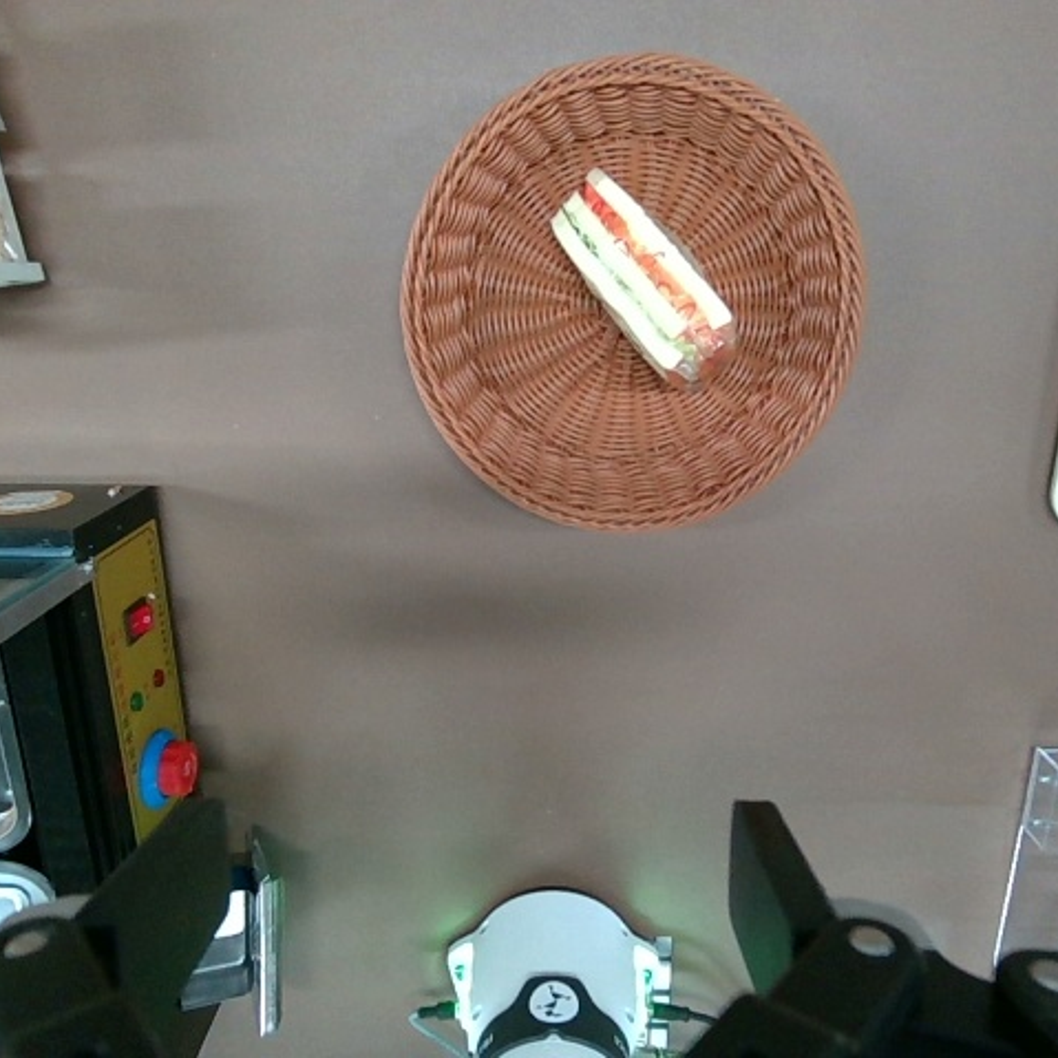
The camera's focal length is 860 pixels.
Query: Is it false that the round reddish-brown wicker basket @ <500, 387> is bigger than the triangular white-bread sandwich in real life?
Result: no
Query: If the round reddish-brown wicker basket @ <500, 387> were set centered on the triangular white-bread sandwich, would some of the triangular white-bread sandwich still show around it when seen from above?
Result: no
